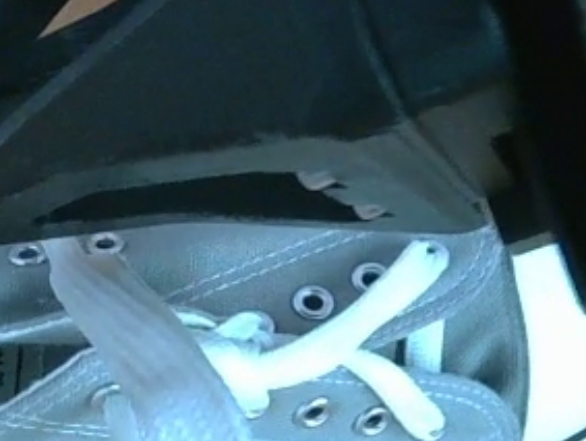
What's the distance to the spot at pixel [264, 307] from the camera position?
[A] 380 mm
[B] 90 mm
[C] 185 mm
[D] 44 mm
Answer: [C] 185 mm
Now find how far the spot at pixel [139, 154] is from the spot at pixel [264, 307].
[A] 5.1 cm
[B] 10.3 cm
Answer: [B] 10.3 cm
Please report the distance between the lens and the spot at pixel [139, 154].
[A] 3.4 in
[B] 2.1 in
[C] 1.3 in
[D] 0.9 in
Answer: [A] 3.4 in
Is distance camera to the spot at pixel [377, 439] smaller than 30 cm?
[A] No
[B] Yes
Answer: [B] Yes
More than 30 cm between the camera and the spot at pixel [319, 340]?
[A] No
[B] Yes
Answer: [A] No
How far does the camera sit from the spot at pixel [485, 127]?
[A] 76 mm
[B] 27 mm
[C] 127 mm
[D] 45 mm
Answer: [A] 76 mm
